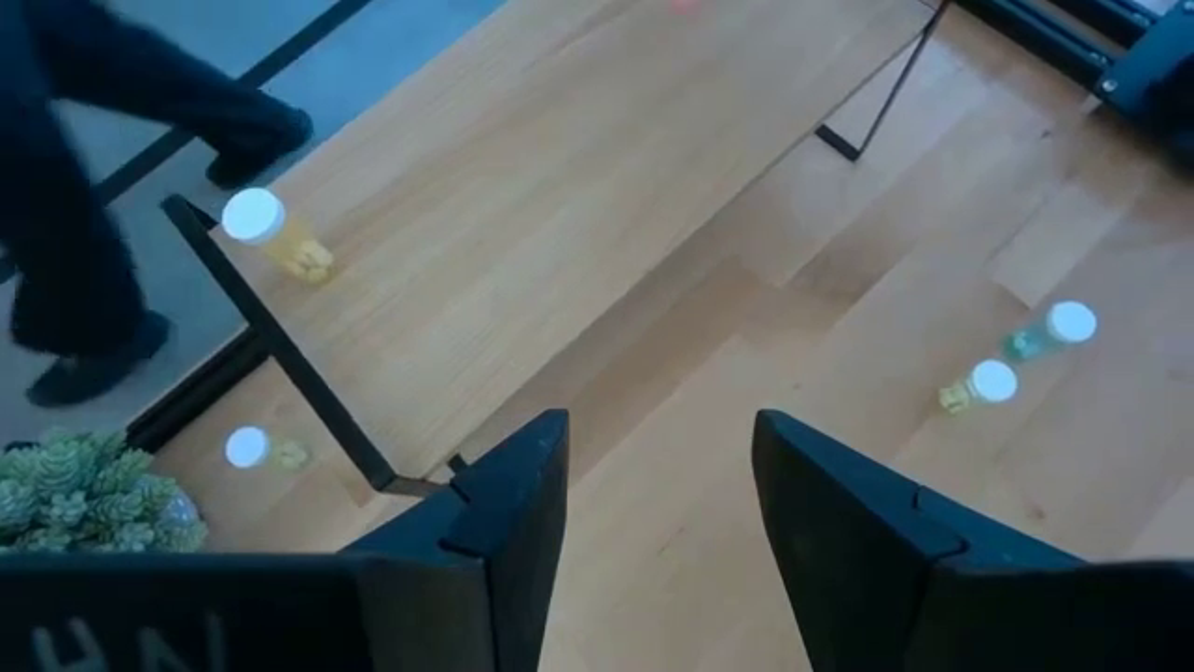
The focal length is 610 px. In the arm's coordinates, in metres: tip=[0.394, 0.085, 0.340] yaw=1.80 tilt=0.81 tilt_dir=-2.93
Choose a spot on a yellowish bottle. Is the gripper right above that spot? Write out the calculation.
Yellowish bottle: at (280, 228)
Spot straight below the gripper: (611, 589)
Gap right in the image ≈ -0.159 m
Gap up in the image ≈ 0.142 m
Image right, in the arm's axes = (cos(yaw), sin(yaw)) = (cos(1.80), sin(1.80)) = (-0.227, 0.974)
Image up, in the arm's axes = (-sin(yaw), cos(yaw)) = (-0.974, -0.227)
Move = gap right · image right + gap up · image up = -0.159 · (-0.227, 0.974) + 0.142 · (-0.974, -0.227) = (-0.102, -0.187) m
New position = tip + move = (0.394, 0.085) + (-0.102, -0.187) = (0.292, -0.102) m
Distance to move = √((-0.102)² + (-0.187)²) = 0.213 m
Lined up (within 0.02 m)? 0.213 ≥ 0.02, so no
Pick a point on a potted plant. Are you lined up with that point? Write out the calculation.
Potted plant: at (77, 508)
Spot straight below the gripper: (611, 589)
Gap right in the image ≈ -0.300 m
Gap up in the image ≈ 0.034 m
Image right, in the arm's axes = (cos(yaw), sin(yaw)) = (cos(1.80), sin(1.80)) = (-0.227, 0.974)
Image up, in the arm's axes = (-sin(yaw), cos(yaw)) = (-0.974, -0.227)
Move = gap right · image right + gap up · image up = -0.300 · (-0.227, 0.974) + 0.034 · (-0.974, -0.227) = (0.035, -0.300) m
New position = tip + move = (0.394, 0.085) + (0.035, -0.300) = (0.429, -0.215) m
Distance to move = √(0.035² + (-0.300)²) = 0.302 m
Lined up (within 0.02 m)? 0.302 ≥ 0.02, so no
